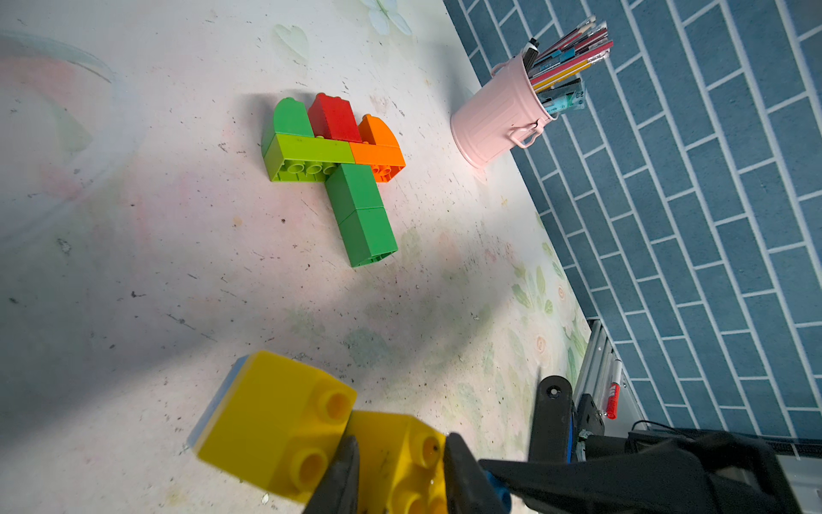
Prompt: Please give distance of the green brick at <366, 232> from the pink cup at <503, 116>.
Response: 27.6 centimetres.

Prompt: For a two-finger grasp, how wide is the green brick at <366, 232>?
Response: 4.3 centimetres.

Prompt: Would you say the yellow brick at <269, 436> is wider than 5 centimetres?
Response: No.

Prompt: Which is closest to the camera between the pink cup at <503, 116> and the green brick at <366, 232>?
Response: The green brick.

